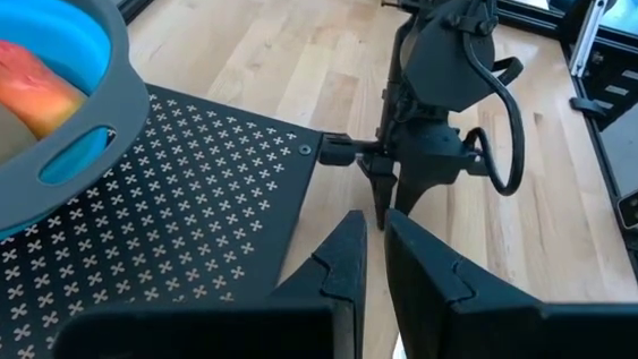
Q1. Teleop check — nudging the hand 7.4 inches forward, would it still be short of the fruit at pixel [16, 79]? Answer in JSON.
A1. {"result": false}

Q2. Teleop check — nudging the hand 3 inches forward, would it still be short of the blue bowl at pixel [42, 9]? Answer in JSON.
A2. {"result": true}

Q3. Determine the left-right offset of the fruit at pixel [16, 79] from the fingertips. I need it in inches. Answer in JSON. Count right as positive.
A3. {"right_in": -7.3}

Q4. Please say if the blue bowl at pixel [42, 9] is on the left or right of the tool. Answer in JSON.
A4. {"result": "left"}

Q5. Seen from my wrist camera, is the blue bowl at pixel [42, 9] above or below my line, and how far, in inches? Answer in JSON. Count down as positive.
A5. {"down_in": -2.6}

